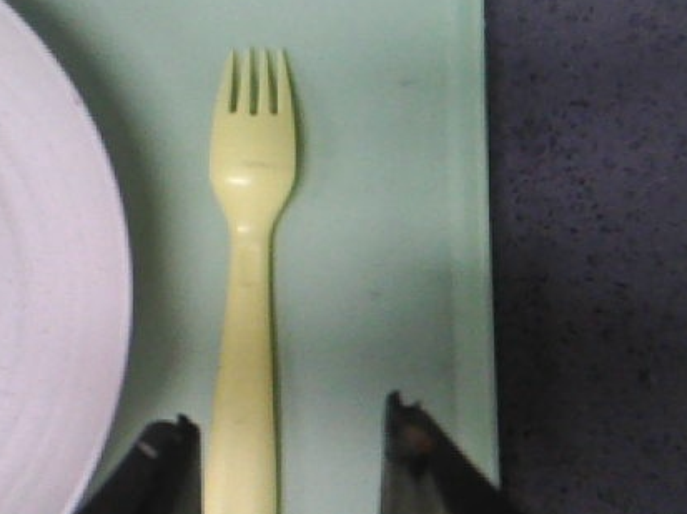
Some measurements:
In camera coordinates, pixel (271, 133) has a depth of 24cm.
distance from pixel (686, 87) to pixel (223, 385) is roughly 16cm
The camera is separated from pixel (612, 240) by 25cm.
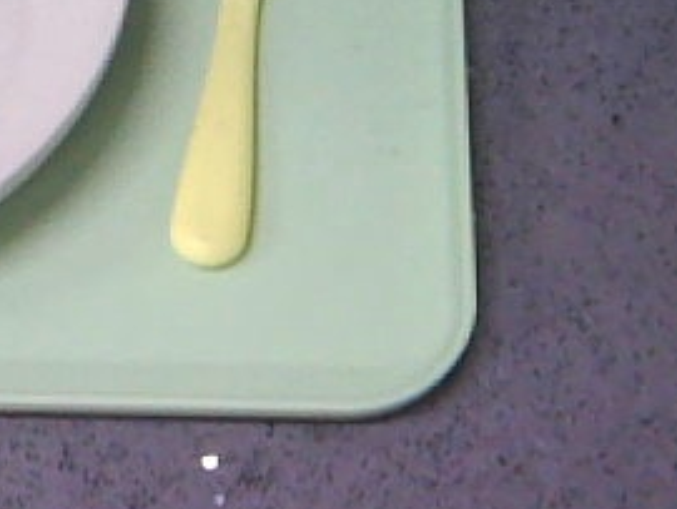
In camera coordinates, pixel (199, 18) has a depth of 39cm.
distance from pixel (76, 246) to pixel (577, 369) is roughly 14cm
The camera is separated from pixel (409, 249) by 35cm.
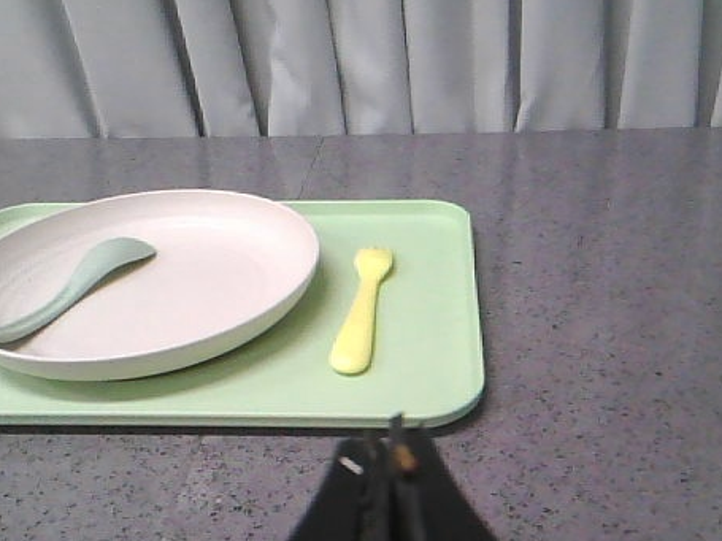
In camera coordinates, pixel (565, 7) has a depth of 72cm.
distance from pixel (565, 7) to pixel (322, 23) is roughly 23cm
The camera is separated from pixel (13, 403) by 42cm.
